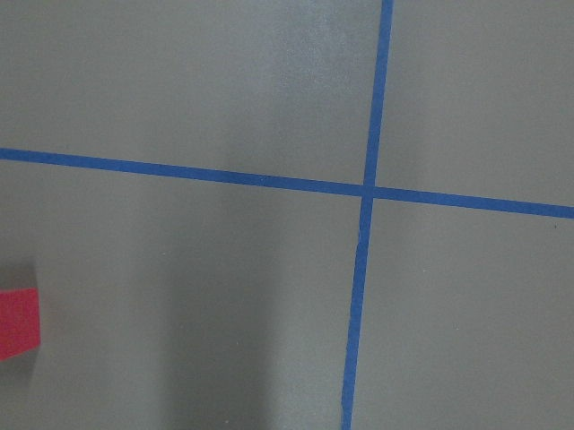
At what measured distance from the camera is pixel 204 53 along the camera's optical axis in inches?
14.59

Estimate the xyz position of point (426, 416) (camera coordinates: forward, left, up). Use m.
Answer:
(0.354, -0.119, -0.174)

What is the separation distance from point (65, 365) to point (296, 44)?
347 millimetres

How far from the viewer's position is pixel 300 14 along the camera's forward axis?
0.370 metres

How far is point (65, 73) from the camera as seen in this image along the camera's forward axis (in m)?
0.372

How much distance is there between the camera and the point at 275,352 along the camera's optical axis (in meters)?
0.358

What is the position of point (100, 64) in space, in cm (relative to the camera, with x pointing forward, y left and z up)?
(37.2, 16.8, 13.5)

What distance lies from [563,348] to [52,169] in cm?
47.3

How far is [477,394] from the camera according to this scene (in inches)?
13.94

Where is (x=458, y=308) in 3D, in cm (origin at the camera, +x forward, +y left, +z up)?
(35.7, -14.8, -8.2)

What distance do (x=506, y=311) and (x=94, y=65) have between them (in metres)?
0.423

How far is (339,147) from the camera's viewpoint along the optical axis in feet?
1.197

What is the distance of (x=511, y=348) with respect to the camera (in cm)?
35.5

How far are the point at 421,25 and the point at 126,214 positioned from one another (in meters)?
0.311

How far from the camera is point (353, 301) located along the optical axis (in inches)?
14.12

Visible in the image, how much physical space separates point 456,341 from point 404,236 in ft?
0.329

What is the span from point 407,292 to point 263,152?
175 mm

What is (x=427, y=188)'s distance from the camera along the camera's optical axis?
14.25 inches
